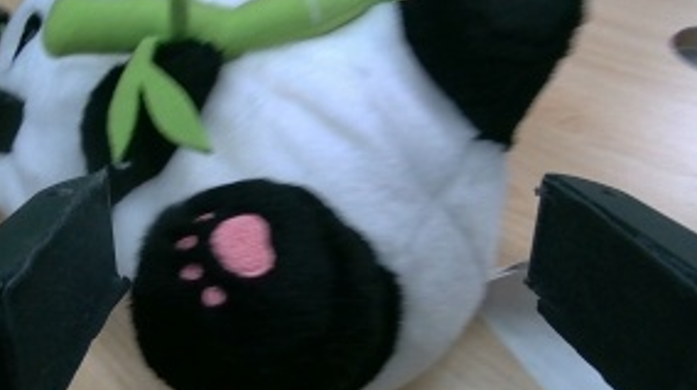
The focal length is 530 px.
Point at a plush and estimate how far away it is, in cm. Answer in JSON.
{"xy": [293, 114], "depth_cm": 14.8}
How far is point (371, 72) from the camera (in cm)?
15.5
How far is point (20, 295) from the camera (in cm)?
6.5
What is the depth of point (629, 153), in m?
0.257
